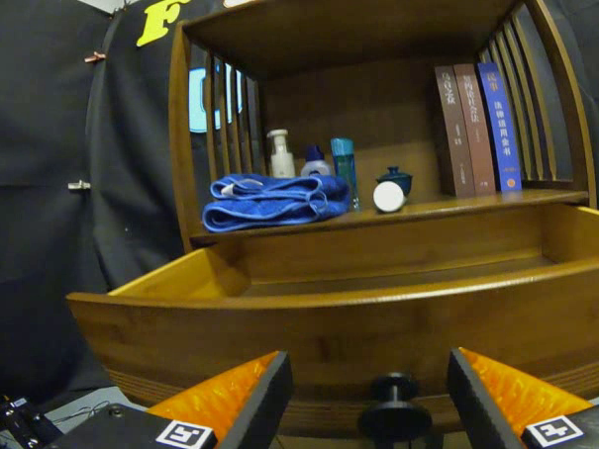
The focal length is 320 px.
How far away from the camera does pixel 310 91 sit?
2.251 feet

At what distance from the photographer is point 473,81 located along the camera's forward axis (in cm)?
44.8

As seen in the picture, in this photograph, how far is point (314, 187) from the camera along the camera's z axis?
41.9 centimetres

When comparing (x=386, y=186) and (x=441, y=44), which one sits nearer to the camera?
(x=386, y=186)

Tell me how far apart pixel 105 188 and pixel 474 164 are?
4.438 ft

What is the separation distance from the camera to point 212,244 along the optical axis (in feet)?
1.419

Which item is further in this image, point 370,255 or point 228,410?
point 370,255

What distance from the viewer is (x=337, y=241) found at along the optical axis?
46.7 cm

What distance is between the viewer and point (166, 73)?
112.7cm

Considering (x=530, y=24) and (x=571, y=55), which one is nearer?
(x=571, y=55)

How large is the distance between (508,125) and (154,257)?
1262 mm

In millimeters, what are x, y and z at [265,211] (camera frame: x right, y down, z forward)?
(-42, -19, 399)

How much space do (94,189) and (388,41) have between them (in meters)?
1.295

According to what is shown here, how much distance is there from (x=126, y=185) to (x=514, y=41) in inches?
53.45

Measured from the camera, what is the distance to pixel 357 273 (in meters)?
0.468

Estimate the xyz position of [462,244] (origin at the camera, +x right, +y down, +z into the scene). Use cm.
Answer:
(23.1, 3.4, 42.0)

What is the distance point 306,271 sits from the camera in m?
0.490
